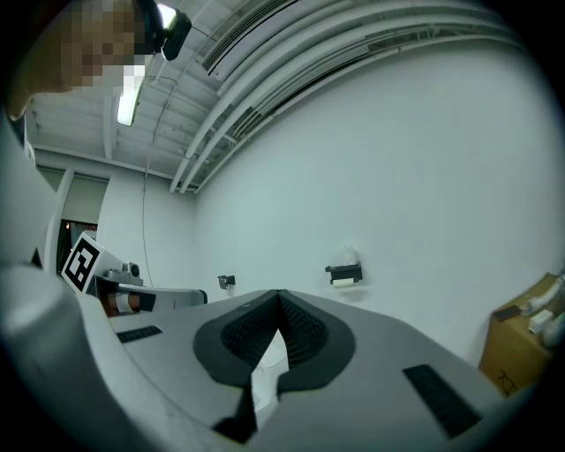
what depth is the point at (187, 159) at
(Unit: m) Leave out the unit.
1.509
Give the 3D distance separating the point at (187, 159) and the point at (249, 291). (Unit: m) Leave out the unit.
1.859
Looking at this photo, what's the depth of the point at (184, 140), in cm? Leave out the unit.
159.4
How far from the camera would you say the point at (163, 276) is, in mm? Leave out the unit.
1564
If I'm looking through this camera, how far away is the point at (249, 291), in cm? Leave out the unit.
115.1
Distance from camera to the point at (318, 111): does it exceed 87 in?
no
